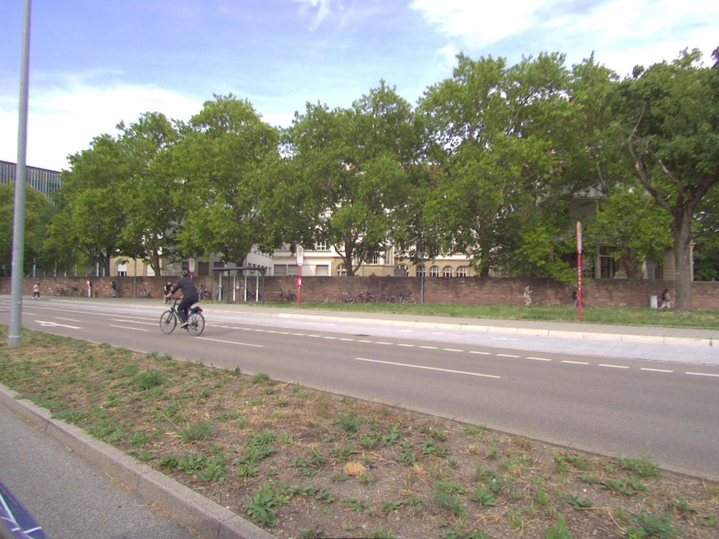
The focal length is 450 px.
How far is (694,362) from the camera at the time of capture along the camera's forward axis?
378 inches

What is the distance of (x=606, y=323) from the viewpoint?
15906 millimetres

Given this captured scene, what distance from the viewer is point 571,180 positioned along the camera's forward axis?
3950cm

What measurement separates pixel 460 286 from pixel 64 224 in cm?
3626

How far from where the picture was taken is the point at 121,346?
425 inches

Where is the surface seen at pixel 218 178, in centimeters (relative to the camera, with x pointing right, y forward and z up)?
(-1111, 3516, 701)

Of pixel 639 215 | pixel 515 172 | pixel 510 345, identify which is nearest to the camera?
pixel 510 345

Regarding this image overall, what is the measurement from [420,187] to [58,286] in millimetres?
44485

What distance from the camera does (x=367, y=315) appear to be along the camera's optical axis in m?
22.1

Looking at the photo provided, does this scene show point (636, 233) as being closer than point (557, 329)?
No

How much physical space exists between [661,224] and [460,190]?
13033 mm

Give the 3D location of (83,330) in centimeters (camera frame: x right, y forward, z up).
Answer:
(-942, 1515, -203)

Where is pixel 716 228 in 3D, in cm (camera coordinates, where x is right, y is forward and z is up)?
(2528, 3216, 279)

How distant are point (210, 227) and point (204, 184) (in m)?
4.24

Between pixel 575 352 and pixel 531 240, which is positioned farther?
pixel 531 240

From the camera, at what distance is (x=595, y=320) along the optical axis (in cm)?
1708

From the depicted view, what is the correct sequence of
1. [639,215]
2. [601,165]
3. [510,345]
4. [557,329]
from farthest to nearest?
1. [601,165]
2. [639,215]
3. [557,329]
4. [510,345]

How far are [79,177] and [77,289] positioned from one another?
52.9 ft

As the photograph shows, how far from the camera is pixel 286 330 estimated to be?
17426 millimetres

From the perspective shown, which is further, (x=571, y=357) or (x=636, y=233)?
(x=636, y=233)

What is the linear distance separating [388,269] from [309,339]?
54.0 meters

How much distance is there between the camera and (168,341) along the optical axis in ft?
39.7

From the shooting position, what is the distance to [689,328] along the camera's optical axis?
14.3m
